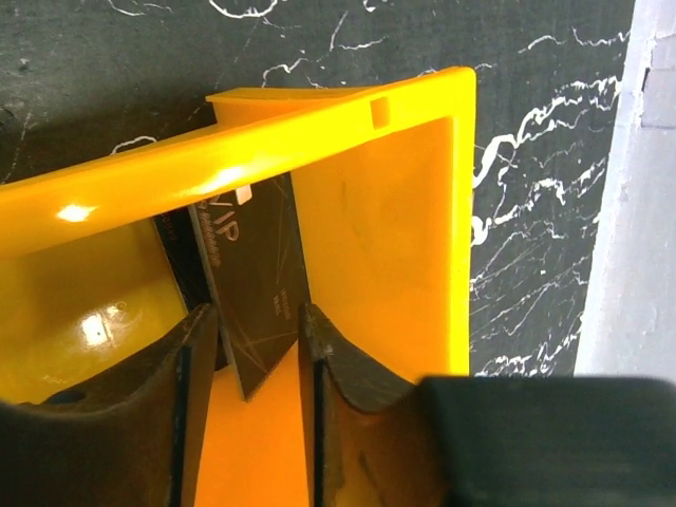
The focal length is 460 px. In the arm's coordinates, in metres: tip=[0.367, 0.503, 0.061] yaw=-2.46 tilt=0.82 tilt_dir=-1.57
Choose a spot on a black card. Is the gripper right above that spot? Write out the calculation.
Black card: at (248, 231)
Spot straight below the gripper: (235, 301)
Error right in the image ≈ 0.008 m
Error up in the image ≈ 0.023 m
Image right, in the arm's axes = (cos(yaw), sin(yaw)) = (cos(-2.46), sin(-2.46)) = (-0.777, -0.630)
Image up, in the arm's axes = (-sin(yaw), cos(yaw)) = (0.630, -0.777)
Move = error right × image right + error up × image up = 0.008 × (-0.777, -0.630) + 0.023 × (0.630, -0.777) = (0.008, -0.023) m
New position = tip + move = (0.367, 0.503) + (0.008, -0.023) = (0.375, 0.480) m
Length of the move = √(0.008² + (-0.023)²) = 0.024 m
Lined up (within 0.02 m)? 0.024 ≥ 0.02, so no
